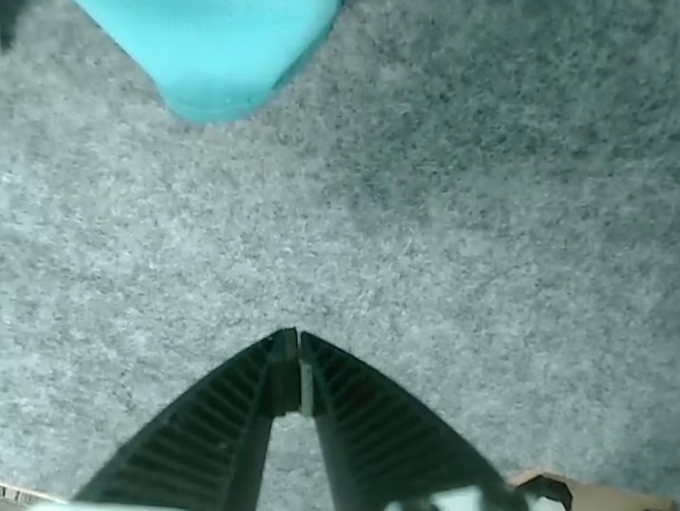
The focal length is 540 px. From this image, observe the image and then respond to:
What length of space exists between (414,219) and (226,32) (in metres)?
0.08

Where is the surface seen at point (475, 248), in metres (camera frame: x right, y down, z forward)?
(0.043, -0.002, 0.172)

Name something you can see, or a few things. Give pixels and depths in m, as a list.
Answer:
- teal shirt (214, 34): 0.117 m

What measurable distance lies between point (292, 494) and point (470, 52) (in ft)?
0.56

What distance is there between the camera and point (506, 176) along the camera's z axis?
162 millimetres

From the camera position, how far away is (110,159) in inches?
6.11

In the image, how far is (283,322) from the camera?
0.18 m

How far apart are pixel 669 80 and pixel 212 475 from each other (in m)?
0.16

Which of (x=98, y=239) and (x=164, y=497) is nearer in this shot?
(x=164, y=497)

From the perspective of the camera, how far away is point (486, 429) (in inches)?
7.88

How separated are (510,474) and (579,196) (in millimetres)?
109

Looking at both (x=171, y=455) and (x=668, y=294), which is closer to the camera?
(x=171, y=455)

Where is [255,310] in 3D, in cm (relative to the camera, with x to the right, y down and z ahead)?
(-2.8, 1.8, 17.8)

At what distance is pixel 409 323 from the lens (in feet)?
0.60

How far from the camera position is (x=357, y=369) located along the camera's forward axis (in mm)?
115

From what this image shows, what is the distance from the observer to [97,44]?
5.60 inches

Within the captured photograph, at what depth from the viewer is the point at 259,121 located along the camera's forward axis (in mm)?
153

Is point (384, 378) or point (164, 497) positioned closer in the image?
point (164, 497)
